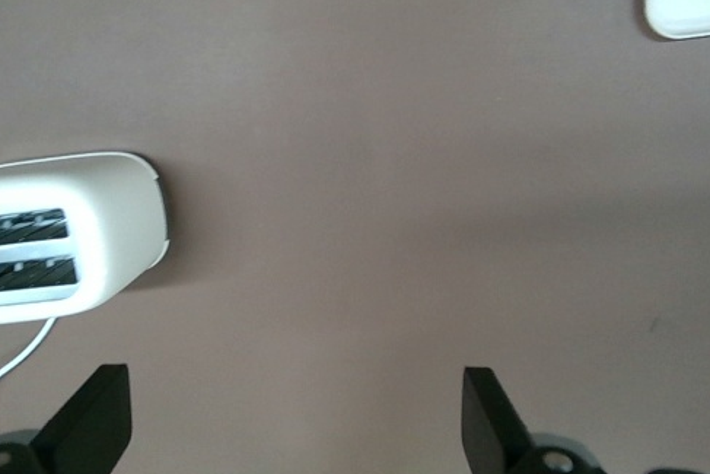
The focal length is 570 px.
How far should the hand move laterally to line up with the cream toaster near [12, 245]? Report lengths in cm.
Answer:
27.4 cm left, roughly.
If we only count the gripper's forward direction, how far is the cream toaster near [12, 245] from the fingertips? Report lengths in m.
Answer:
Approx. 0.334 m.
